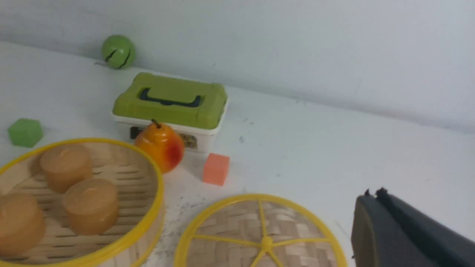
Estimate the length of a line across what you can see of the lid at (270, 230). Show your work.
Actual size ≈ 20.2 cm
Endpoints: (185, 230), (329, 230)
Size in pixels = 329 - 185 = 144 px
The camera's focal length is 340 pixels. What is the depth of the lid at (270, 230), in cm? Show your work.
Depth = focal length · actual size / size in pixels = 340 · 20.2 / 144 = 47.7 cm
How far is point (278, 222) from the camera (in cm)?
47.0
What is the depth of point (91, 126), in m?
0.642
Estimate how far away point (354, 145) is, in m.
0.681
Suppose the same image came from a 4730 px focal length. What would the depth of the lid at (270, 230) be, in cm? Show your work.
Depth = focal length · actual size / size in pixels = 4730 · 20.2 / 144 = 663.5 cm
